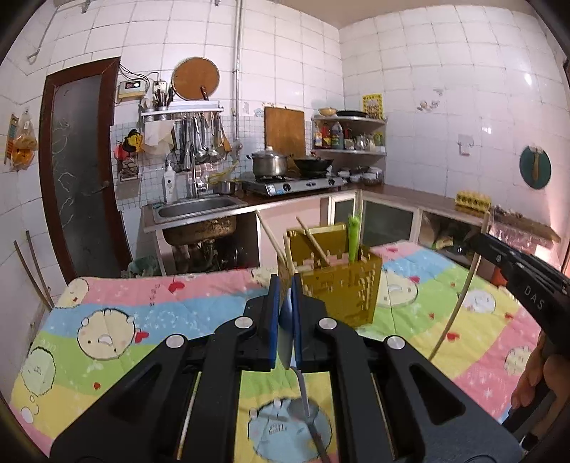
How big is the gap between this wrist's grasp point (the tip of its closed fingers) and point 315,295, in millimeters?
181

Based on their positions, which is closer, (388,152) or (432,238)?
(432,238)

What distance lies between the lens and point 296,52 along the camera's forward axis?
5.475 feet

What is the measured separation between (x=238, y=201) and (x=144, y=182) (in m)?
0.706

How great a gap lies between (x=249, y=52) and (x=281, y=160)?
1.072 m

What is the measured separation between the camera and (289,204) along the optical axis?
1392 millimetres

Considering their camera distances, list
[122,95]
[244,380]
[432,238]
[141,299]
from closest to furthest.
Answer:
[244,380] < [141,299] < [122,95] < [432,238]

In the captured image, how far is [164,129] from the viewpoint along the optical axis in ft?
3.763

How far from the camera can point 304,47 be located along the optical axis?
169.7 cm

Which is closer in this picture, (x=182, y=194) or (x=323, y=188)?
(x=182, y=194)

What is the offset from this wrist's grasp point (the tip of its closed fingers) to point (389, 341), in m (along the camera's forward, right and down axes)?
(-0.071, 0.035, 0.003)

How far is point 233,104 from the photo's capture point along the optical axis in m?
1.494

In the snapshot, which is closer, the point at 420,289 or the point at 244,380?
the point at 244,380

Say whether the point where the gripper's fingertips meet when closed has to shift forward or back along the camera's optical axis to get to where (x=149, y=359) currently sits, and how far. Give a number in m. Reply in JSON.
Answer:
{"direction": "back", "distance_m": 0.082}

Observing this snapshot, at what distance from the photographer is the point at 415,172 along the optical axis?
1.770m

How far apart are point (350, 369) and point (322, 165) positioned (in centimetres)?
166.5

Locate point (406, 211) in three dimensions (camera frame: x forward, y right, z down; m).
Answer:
(1.390, 0.861, -0.109)

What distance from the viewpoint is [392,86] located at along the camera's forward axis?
166.7 centimetres

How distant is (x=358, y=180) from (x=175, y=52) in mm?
1955

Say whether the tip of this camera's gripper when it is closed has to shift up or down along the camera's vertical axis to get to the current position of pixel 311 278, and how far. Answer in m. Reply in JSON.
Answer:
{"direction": "down", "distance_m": 0.034}

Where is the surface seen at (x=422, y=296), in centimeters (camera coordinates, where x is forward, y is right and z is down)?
(38.1, 29.0, 14.7)

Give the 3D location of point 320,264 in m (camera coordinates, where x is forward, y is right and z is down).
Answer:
(0.371, 0.061, 0.064)

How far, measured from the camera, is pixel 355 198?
1718 millimetres

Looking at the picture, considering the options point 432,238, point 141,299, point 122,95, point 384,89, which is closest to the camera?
point 141,299

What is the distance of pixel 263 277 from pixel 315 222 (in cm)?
114.5

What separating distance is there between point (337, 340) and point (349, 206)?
1726 millimetres

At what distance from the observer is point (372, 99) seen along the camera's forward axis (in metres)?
1.902
